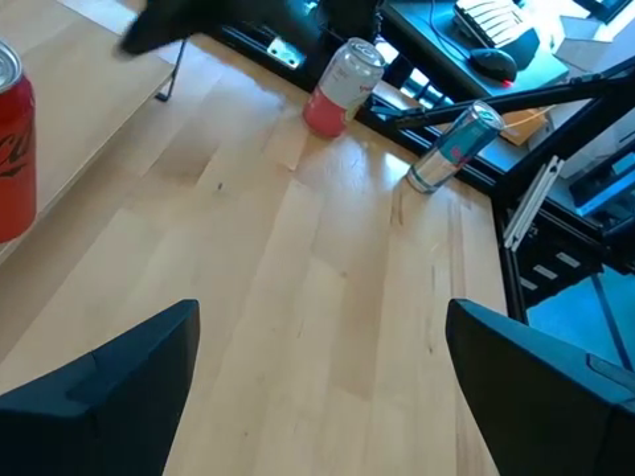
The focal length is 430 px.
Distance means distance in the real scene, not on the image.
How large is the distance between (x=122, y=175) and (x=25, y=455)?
1.302 feet

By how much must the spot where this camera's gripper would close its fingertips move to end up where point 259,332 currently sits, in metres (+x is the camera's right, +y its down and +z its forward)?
(-0.051, 0.063, 0.264)

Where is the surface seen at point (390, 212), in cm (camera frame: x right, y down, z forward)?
(9.5, -3.4, 57.4)

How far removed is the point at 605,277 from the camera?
2720 millimetres

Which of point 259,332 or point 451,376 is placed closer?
point 259,332

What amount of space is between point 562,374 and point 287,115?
0.559 m

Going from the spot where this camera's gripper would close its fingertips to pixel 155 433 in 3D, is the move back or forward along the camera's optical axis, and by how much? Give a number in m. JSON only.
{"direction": "back", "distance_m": 0.033}

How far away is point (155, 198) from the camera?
402 millimetres

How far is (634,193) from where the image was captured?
2.748 meters

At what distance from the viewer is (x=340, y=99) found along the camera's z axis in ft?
1.833

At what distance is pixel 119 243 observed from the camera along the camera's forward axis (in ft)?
1.169

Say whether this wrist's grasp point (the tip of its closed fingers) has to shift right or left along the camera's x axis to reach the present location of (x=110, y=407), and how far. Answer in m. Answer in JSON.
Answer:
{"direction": "left", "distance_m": 0.031}

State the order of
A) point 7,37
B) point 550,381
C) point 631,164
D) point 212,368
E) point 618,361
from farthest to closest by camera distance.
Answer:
1. point 631,164
2. point 618,361
3. point 7,37
4. point 212,368
5. point 550,381

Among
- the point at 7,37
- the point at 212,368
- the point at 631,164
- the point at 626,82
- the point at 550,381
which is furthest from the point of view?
the point at 631,164

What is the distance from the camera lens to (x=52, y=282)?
30.9 centimetres

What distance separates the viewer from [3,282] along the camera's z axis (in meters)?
0.291

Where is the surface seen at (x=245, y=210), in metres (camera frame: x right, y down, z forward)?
(-0.077, -0.029, 0.450)

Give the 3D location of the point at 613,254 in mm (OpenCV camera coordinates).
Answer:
(505, 29, 777)

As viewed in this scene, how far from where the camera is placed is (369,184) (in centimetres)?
58.8

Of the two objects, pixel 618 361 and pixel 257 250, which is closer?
pixel 257 250

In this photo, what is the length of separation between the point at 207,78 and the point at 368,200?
0.265 metres

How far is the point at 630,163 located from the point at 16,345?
3.556 meters

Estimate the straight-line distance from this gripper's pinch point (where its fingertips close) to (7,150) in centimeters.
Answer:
19.7

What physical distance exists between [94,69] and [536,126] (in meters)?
3.364

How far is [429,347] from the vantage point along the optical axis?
1.528 ft

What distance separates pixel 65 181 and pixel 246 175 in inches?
8.08
